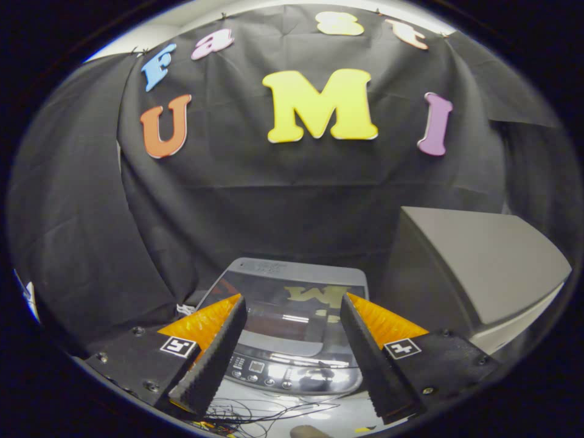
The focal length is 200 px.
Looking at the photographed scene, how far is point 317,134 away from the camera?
22.18 inches

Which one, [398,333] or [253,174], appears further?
[253,174]

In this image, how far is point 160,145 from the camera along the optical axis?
0.624 metres

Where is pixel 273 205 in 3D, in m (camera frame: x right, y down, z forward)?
(-0.067, -0.057, 0.708)

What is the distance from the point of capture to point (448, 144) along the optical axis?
1.596 ft

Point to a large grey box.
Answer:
(482,267)

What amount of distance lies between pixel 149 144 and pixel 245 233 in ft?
2.115

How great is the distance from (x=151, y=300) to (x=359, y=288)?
44.22 inches

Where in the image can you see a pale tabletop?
(330,419)

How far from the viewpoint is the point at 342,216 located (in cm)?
69.5

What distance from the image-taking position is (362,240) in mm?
730

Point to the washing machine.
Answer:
[293, 328]

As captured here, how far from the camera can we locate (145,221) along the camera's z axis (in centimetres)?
78.7

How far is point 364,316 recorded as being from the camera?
110 millimetres

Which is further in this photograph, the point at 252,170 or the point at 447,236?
the point at 252,170

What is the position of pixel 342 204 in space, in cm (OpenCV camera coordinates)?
(17.6, -5.8, 67.4)

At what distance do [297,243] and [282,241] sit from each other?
0.061 meters

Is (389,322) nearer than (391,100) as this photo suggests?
Yes

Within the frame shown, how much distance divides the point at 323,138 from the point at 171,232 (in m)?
0.838

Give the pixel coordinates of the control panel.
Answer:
[288,368]

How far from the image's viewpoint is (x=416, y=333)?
7.5 cm
